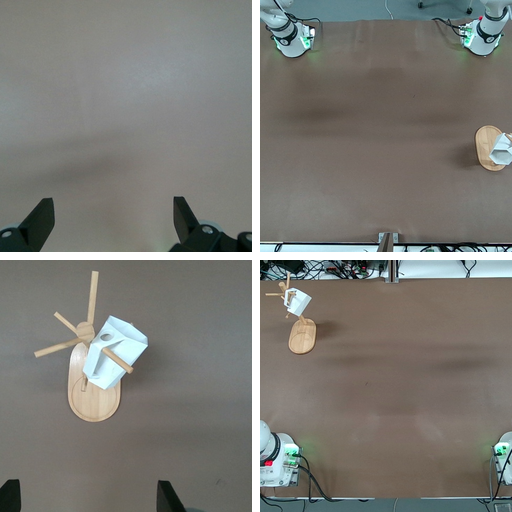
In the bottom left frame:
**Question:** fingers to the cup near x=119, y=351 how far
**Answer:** 253 mm.

